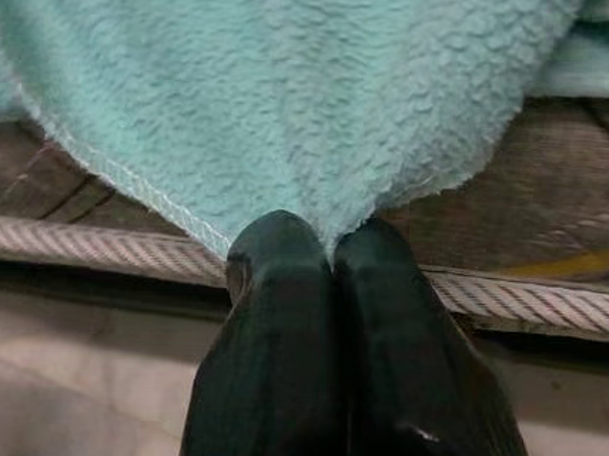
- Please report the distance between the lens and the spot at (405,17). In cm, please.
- The camera is 8.9 cm from the spot at (405,17).
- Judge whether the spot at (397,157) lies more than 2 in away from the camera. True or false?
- true
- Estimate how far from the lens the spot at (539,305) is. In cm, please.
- 15.0 cm, roughly.
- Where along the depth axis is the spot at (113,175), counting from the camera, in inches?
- Looks like 4.5 in.
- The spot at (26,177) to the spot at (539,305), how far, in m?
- The distance is about 0.133 m.
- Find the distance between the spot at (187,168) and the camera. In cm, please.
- Around 10.7 cm.
